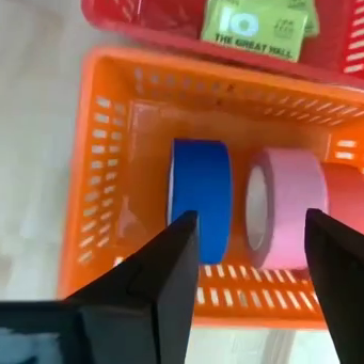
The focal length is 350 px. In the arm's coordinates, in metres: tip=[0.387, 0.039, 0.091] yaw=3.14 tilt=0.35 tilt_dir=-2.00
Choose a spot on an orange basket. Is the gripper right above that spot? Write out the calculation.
Orange basket: at (100, 193)
Going straight down, the gripper lands at: (239, 214)
Offset right in the picture ≈ -0.061 m
Offset up in the picture ≈ 0.006 m
Picture right, in the arm's axes = (cos(yaw), sin(yaw)) = (cos(3.14), sin(3.14)) = (-1.000, 0.002)
Picture up, in the arm's axes = (-sin(yaw), cos(yaw)) = (-0.002, -1.000)
Move = offset right × picture right + offset up × picture up = -0.061 × (-1.000, 0.002) + 0.006 × (-0.002, -1.000) = (0.061, -0.006) m
Target = tip + move = (0.387, 0.039) + (0.061, -0.006) = (0.448, 0.033) m
Length of the move = √(0.061² + (-0.006)²) = 0.061 m
Lined up (within 0.02 m)? 0.061 ≥ 0.02, so no
